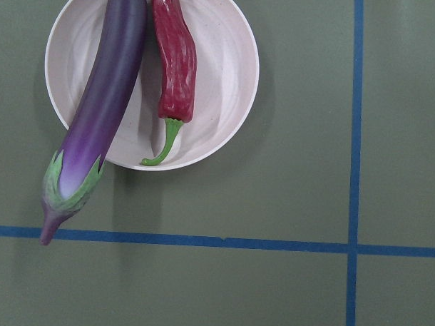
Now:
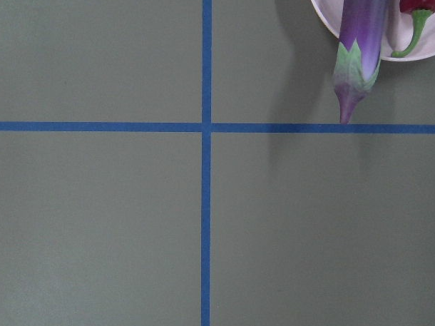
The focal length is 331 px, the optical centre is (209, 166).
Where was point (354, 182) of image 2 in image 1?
[112, 299]
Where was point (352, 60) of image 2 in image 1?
[51, 175]
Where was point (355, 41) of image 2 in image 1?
[61, 154]
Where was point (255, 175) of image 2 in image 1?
out of view
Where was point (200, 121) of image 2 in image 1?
out of view
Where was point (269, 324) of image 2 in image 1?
out of view
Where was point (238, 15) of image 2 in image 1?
out of view
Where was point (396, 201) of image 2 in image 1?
[161, 323]
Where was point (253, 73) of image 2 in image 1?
[2, 169]
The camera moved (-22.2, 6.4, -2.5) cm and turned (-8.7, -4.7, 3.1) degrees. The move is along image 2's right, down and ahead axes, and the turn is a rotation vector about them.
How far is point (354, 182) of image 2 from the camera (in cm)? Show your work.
Match in image 1: (112, 299)
Lens distortion: small
Corrected for the turn = (112, 299) rotated by (8.7, 4.7, -3.1) degrees = (150, 246)
Disparity in x = 150 − 354 = -204 px
Pixels from centre = 150 − 209 = -59 px
Depth = (focal length × move right − pixels from centre × move ahead) / disparity = (331 × (-22.2) − (-59) × (-2.5)) / (-204) = (-7348.2 − 147.5) / (-204) = -7495.7 / (-204) = 36.7 cm
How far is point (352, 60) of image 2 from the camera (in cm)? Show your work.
Match in image 1: (51, 175)
Lens distortion: small
Corrected for the turn = (51, 175) rotated by (8.7, 4.7, -3.1) degrees = (82, 133)
Disparity in x = 82 − 352 = -270 px
Pixels from centre = 82 − 209 = -127 px
Depth = (focal length × move right − pixels from centre × move ahead) / disparity = (331 × (-22.2) − (-127) × (-2.5)) / (-270) = (-7348.2 − 317.5) / (-270) = -7665.7 / (-270) = 28.4 cm
